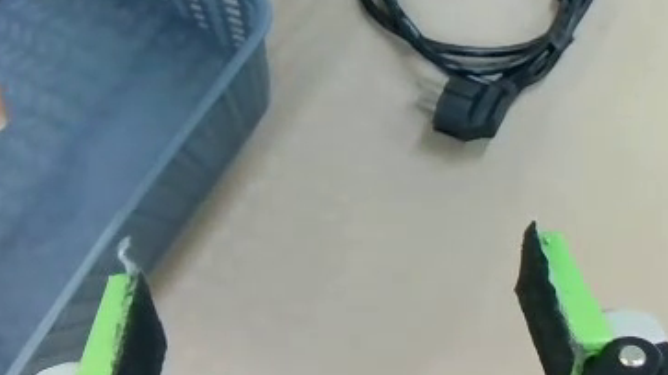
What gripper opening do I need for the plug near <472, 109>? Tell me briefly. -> Width-wise, the plug near <472, 109> comes in at 4.0cm.
